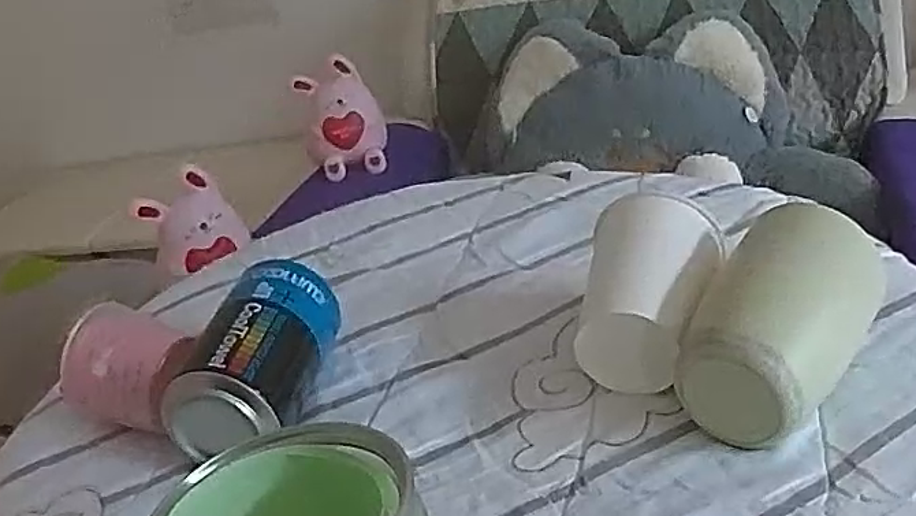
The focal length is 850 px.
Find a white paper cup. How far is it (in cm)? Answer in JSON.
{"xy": [640, 289], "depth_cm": 38.4}
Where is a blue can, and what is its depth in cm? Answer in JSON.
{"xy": [250, 357], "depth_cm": 38.4}
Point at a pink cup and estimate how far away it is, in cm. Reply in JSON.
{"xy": [114, 364], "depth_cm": 41.2}
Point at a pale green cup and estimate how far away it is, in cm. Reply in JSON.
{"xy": [777, 337], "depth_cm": 33.1}
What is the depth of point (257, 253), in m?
0.60
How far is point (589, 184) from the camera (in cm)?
61.7
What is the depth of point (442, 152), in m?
1.22
